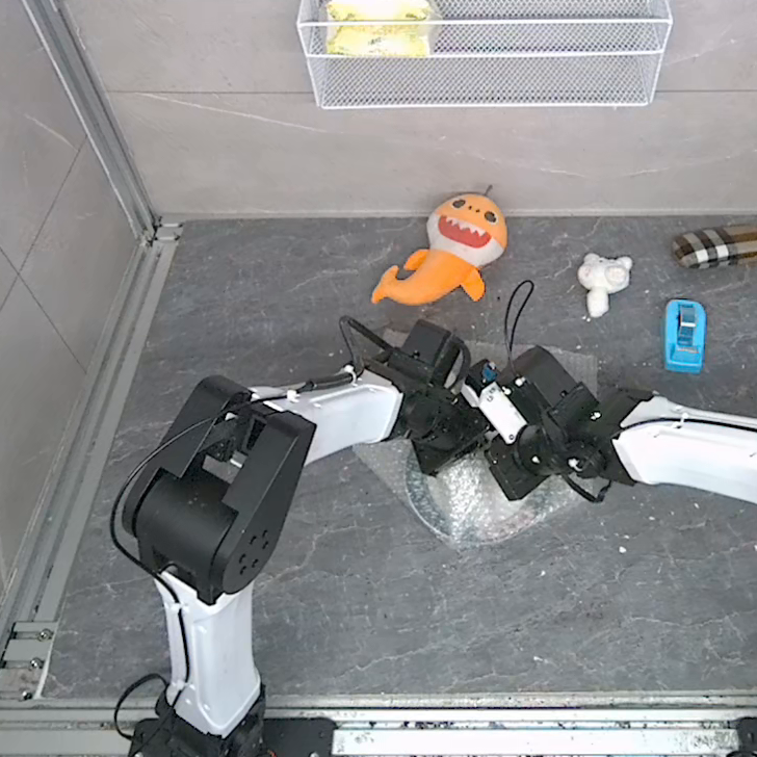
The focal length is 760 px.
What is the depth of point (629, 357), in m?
1.060
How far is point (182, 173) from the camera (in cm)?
120.1
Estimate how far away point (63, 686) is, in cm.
79.9
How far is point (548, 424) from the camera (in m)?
0.723
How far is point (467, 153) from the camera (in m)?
1.170
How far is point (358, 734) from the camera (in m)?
0.771
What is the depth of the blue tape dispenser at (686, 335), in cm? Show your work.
Real size ≈ 10.9 cm
Opposite edges: (686, 296), (686, 374)
Apparent size = 374 − 296 = 78 px
Depth = focal length × real size ÷ apparent size = 760 × 10.9 ÷ 78 = 106.2 cm
